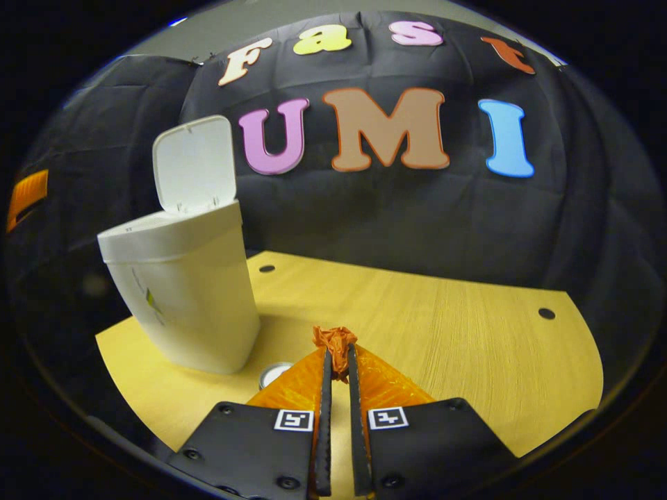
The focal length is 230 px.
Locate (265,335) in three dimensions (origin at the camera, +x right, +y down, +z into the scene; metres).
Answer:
(-0.131, 0.184, 0.398)

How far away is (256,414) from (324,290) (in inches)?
20.25

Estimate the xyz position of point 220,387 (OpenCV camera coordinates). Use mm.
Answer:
(-178, 238, 263)

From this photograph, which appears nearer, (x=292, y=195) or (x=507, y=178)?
(x=507, y=178)

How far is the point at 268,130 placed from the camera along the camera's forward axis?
68.2 centimetres

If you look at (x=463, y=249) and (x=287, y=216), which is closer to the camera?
(x=463, y=249)

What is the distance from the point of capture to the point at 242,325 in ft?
1.090

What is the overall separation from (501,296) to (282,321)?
57.2 cm

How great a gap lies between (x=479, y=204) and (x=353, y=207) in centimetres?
38.1

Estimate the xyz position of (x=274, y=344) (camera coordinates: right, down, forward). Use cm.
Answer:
(-10.6, 19.2, 37.1)

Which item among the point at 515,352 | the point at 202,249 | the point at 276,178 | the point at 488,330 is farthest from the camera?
the point at 276,178

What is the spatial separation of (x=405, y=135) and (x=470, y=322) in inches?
22.59

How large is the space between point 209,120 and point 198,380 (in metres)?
0.510

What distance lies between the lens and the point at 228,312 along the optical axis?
0.290 metres

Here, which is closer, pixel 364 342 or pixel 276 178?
pixel 364 342

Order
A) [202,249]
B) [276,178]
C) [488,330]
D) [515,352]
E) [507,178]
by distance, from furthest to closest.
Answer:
[276,178], [507,178], [488,330], [515,352], [202,249]

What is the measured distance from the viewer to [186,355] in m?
0.273

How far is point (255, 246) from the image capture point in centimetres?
89.5

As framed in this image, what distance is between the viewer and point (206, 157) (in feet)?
1.091

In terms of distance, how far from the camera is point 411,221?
0.648m

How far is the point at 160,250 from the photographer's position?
0.187 meters

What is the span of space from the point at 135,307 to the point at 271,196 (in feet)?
2.095

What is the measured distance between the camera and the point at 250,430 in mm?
47
